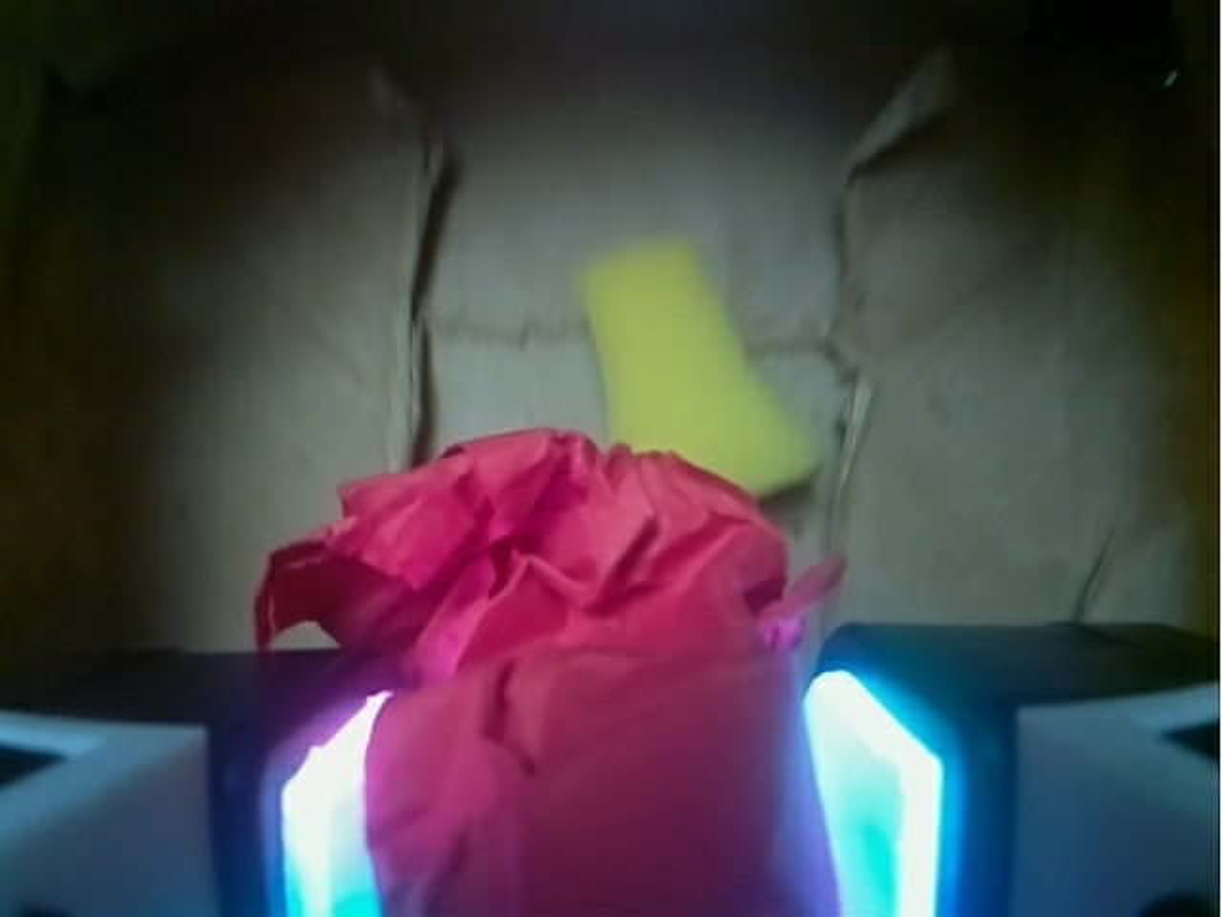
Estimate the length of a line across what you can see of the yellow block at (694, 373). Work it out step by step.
True span ≈ 3.0 cm
Edge pixels: (609, 428), (743, 342)
Apparent span = √((743 − 609)² + (428 − 342)²) = 159 px
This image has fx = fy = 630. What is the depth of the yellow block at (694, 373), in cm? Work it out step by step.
Depth = focal length × true span ÷ apparent span = 630 × 3.0 ÷ 159 = 11.9 cm
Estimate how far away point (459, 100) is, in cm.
15.1
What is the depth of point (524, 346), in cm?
15.0
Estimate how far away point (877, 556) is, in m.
0.141
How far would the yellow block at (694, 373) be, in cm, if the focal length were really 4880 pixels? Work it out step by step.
Depth = focal length × true span ÷ apparent span = 4880 × 3.0 ÷ 159 = 92.1 cm
